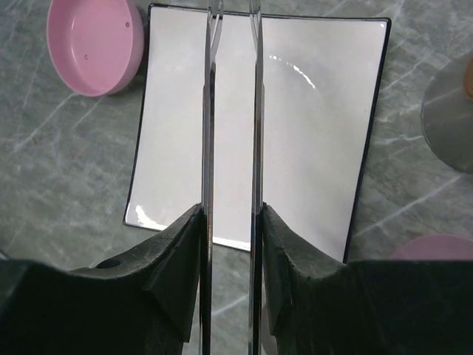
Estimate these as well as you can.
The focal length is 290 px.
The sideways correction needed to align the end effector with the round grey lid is 15.3 cm to the right.
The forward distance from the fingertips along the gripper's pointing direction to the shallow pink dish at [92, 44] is 22.0 cm.
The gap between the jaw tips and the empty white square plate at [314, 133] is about 14.0 cm.
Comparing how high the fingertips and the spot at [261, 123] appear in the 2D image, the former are lower.
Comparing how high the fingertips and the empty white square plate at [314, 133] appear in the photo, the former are lower.
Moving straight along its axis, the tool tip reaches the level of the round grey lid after 7.7 cm.
